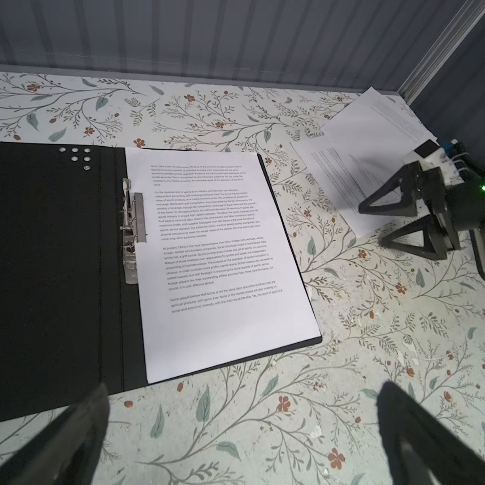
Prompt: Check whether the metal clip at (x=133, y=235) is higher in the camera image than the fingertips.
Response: Yes.

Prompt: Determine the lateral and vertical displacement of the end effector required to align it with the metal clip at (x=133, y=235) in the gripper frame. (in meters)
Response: Left: 0.13 m, then down: 0.05 m.

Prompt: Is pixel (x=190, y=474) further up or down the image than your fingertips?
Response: Down.

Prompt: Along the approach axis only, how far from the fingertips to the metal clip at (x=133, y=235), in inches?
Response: ~10 in.

